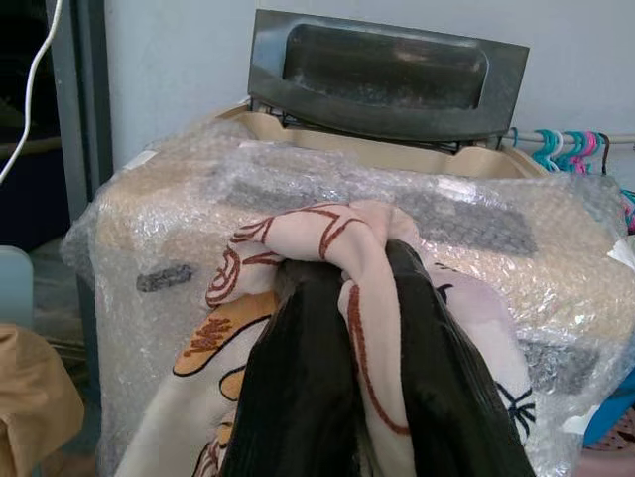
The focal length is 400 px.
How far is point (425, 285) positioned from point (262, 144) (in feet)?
1.178

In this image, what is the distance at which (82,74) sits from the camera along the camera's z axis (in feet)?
2.693

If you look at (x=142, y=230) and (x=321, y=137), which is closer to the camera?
(x=142, y=230)

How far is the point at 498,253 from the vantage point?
1.104 feet

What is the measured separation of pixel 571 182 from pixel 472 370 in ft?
1.480

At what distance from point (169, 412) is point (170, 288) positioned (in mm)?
274

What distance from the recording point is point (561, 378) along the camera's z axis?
0.350 metres

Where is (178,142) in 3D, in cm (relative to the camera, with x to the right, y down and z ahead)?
(-14.2, -9.1, 40.7)

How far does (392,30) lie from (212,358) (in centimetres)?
64.7

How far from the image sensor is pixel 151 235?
0.360 meters

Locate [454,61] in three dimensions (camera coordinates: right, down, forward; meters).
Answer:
(0.215, -0.268, 0.630)

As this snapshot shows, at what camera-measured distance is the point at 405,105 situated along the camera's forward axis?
2.159 ft

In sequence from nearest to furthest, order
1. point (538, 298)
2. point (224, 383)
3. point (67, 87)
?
point (224, 383)
point (538, 298)
point (67, 87)

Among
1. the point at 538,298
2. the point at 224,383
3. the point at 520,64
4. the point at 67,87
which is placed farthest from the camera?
the point at 67,87

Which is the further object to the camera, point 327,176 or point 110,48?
point 110,48

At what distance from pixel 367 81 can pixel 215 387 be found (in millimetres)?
628

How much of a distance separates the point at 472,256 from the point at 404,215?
253mm

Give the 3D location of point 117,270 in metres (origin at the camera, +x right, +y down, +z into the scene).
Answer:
(-0.188, 0.036, 0.376)

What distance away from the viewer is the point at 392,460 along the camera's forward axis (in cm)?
5.7

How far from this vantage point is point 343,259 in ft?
0.235

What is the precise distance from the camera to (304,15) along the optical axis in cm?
63.3

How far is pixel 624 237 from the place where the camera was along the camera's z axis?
0.365m

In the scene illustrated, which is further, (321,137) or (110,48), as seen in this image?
(110,48)
